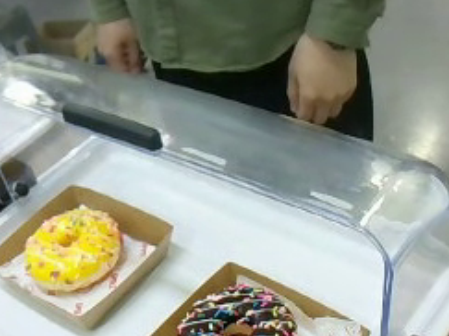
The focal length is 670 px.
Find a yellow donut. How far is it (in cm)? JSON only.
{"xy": [72, 250], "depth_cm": 61.1}
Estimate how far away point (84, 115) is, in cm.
46.5
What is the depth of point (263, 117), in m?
0.461
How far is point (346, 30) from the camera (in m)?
0.683
